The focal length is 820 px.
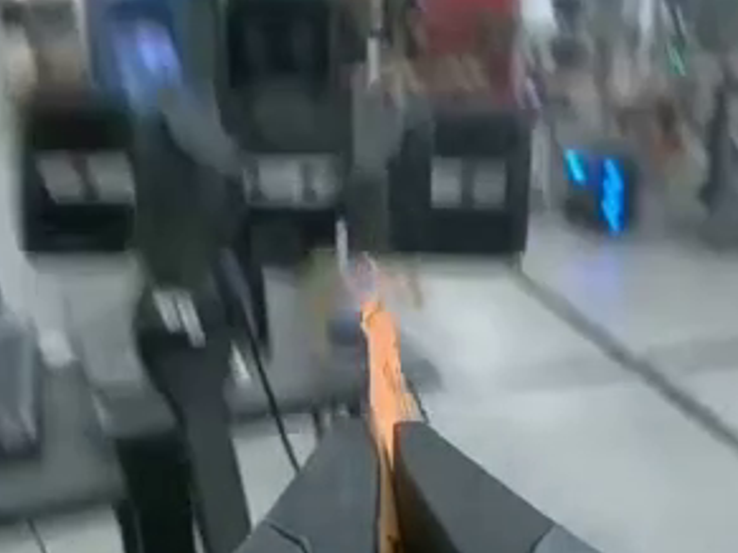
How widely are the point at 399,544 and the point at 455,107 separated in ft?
0.817

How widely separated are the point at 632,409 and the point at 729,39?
9.480 feet

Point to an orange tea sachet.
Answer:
[376, 364]

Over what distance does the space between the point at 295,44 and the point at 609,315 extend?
3883 millimetres

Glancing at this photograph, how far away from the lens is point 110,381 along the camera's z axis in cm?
106.6

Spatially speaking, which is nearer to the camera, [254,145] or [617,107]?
[254,145]

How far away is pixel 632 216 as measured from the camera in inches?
204.85

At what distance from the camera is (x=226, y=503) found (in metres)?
0.639

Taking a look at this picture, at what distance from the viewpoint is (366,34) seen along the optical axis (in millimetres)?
336

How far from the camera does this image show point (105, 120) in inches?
11.60

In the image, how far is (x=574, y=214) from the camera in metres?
5.335

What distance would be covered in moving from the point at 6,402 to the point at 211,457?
1.987 ft

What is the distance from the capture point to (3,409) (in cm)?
108.9

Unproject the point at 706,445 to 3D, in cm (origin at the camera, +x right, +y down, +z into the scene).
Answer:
(115.6, 58.5, 290.8)

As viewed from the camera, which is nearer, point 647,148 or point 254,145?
point 254,145

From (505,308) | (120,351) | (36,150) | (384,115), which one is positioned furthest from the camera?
(505,308)

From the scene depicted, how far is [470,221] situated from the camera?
1.072 feet

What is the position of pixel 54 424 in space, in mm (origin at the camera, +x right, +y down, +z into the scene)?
(-437, 205, 1096)
